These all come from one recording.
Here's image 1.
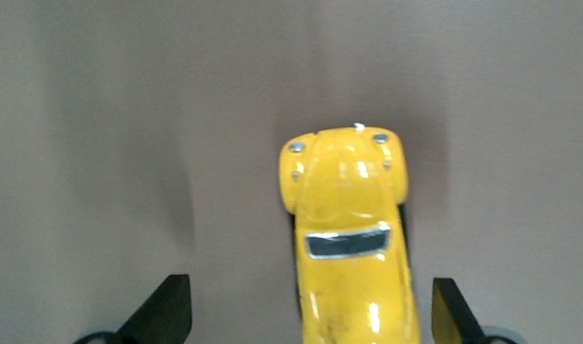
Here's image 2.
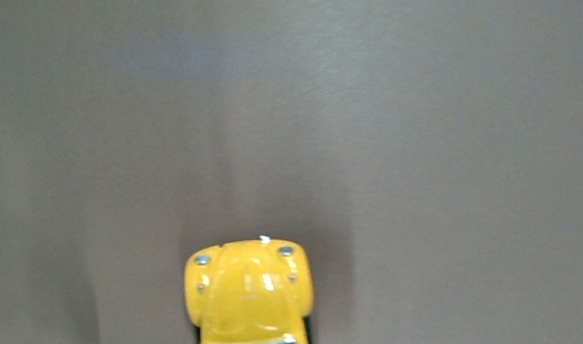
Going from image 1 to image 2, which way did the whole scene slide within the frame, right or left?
left
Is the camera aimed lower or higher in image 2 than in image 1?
higher
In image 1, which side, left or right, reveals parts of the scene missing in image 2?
left
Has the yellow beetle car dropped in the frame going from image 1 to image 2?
yes
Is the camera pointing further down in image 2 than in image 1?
no
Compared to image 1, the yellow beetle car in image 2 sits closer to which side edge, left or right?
left
